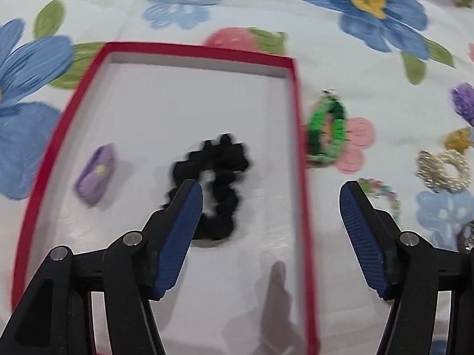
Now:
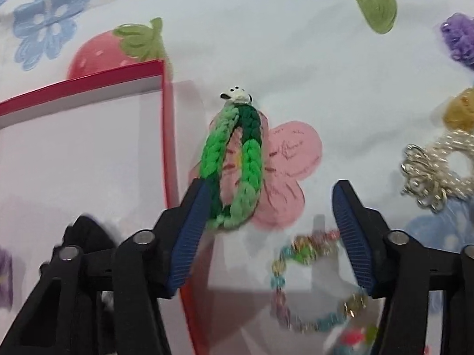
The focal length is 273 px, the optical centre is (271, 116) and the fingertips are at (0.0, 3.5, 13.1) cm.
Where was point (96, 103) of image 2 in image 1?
[230, 72]
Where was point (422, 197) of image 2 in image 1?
[427, 180]
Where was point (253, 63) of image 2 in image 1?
[340, 79]
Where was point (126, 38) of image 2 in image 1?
[258, 37]
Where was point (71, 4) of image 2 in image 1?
out of view
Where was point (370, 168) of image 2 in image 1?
[400, 154]
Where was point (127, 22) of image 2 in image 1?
[257, 26]
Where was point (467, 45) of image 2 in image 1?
[467, 104]
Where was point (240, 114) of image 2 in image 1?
[334, 104]
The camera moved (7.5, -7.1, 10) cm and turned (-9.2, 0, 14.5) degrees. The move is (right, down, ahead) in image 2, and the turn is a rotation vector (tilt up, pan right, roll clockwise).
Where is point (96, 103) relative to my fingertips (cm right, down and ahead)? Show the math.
In image 1: (230, 72)
Lens distortion: too large to triangulate
Depth ≈ 17.9 cm
Right of the camera ≈ -13.4 cm
Down from the camera ≈ -1.0 cm
Offset = (right, down, depth) - fingertips = (-13.4, -1.0, 17.9) - (0.0, 3.5, 13.1) = (-13.4, -4.5, 4.8) cm
Between the fingers? no
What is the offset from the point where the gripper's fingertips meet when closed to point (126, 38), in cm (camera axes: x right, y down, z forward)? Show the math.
In image 1: (258, 37)
Lens distortion: too large to triangulate
Depth ≈ 19.4 cm
Right of the camera ≈ -11.8 cm
Down from the camera ≈ -6.4 cm
Offset = (right, down, depth) - fingertips = (-11.8, -6.4, 19.4) - (0.0, 3.5, 13.1) = (-11.8, -9.9, 6.3) cm
Between the fingers? no
